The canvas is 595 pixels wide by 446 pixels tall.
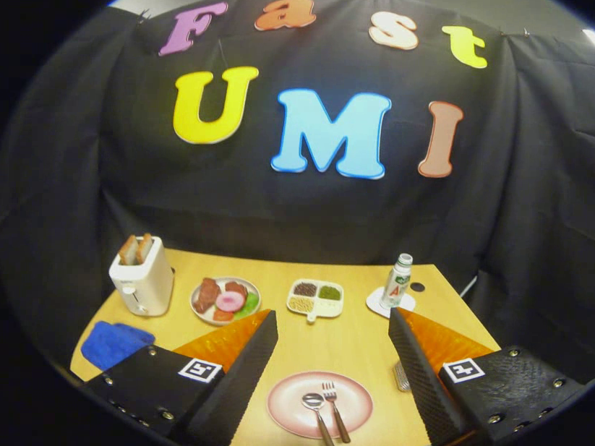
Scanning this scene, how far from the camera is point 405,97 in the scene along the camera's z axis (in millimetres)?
615

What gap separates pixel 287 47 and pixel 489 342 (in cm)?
120.4

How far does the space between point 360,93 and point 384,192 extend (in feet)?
1.29

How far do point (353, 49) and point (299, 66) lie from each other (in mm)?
193

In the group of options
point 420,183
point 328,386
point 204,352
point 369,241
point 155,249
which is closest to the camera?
point 204,352

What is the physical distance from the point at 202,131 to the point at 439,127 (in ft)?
2.62

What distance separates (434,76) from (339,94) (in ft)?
1.20

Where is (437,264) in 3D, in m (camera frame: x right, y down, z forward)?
(0.604, 0.217, 0.896)

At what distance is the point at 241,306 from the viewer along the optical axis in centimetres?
59.8

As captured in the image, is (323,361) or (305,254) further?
(305,254)

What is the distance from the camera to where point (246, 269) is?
2.727 feet

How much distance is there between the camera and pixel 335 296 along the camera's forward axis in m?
0.68

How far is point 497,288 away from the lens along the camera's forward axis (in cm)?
71.3

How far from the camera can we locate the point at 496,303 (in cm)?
69.7

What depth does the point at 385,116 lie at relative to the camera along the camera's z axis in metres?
0.65

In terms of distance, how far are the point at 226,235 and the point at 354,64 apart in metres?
0.80

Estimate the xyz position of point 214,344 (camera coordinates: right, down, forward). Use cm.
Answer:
(-4.4, 6.7, 9.7)

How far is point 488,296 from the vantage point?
29.61 inches

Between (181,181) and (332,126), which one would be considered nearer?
(332,126)

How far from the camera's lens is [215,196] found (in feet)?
2.56

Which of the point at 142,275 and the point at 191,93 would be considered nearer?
the point at 142,275

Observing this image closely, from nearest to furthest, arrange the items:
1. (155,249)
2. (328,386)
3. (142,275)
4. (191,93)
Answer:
(328,386)
(142,275)
(155,249)
(191,93)

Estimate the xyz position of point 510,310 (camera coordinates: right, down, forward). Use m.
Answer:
(0.848, 0.433, 0.613)
